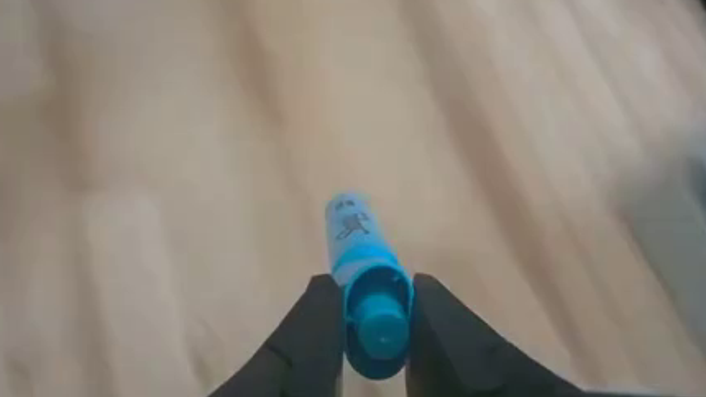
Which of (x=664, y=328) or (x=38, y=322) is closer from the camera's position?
(x=38, y=322)

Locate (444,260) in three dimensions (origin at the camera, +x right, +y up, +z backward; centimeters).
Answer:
(5.6, -3.9, -33.6)

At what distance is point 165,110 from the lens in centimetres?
33.3

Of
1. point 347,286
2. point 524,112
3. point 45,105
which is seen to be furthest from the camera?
point 524,112

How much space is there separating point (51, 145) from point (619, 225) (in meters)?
0.373

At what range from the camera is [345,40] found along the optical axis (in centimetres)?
38.5

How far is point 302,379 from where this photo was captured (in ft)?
0.208

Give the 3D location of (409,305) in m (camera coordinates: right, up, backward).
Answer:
(0.010, -0.019, -0.094)

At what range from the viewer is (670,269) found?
0.349m

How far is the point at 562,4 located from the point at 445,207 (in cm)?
21.9

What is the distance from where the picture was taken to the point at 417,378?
0.257ft

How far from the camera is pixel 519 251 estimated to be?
35.0cm

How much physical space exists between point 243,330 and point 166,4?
0.231 m

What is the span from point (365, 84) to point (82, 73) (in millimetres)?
187

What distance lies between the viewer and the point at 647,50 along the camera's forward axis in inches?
17.59

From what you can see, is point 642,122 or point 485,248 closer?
point 485,248

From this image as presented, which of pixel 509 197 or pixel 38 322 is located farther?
pixel 509 197

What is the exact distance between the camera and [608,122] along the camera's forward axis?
40.8cm

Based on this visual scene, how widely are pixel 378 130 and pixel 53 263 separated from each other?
21.6cm

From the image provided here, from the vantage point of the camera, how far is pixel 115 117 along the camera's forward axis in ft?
1.063

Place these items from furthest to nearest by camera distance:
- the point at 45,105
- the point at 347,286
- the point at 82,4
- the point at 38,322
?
the point at 82,4 > the point at 45,105 > the point at 38,322 > the point at 347,286

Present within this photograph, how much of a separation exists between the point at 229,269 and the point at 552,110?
0.260m

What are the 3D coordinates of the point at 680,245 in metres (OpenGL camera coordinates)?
(0.199, -0.029, -0.337)
